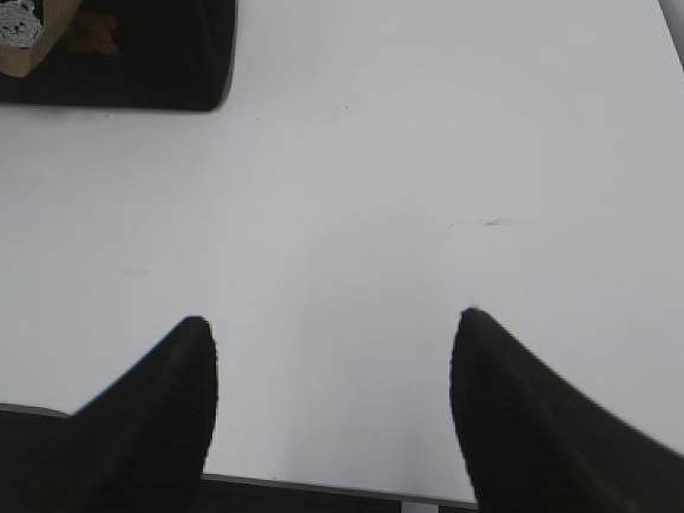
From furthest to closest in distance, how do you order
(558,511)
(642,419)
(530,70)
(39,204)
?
(530,70) → (39,204) → (642,419) → (558,511)

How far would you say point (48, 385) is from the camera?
13.50 inches

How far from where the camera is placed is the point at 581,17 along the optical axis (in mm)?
516

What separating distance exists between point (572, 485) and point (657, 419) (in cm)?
32.5

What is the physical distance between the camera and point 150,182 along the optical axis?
41.4 centimetres

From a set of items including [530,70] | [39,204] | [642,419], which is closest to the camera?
[642,419]

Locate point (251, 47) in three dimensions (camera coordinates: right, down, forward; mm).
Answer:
(-76, -175, 483)

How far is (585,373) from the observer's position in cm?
35.7

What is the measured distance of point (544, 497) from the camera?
3.05 inches

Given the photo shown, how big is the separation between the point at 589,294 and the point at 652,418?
82 mm

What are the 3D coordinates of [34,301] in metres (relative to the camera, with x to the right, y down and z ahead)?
(-0.193, 0.028, 0.367)

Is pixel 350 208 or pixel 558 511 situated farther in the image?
pixel 350 208

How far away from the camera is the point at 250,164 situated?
1.395 feet

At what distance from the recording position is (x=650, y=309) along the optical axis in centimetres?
37.9

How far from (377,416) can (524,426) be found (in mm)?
264

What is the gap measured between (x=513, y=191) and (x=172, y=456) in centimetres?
37.1

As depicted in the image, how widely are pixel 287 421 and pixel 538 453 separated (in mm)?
273

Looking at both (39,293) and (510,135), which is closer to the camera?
(39,293)

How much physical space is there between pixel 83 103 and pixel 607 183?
1.296 feet

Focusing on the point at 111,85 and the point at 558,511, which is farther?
the point at 111,85

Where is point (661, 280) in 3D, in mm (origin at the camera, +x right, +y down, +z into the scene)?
(213, 16, 390)

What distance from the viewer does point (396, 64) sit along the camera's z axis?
481 millimetres

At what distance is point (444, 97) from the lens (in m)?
0.465
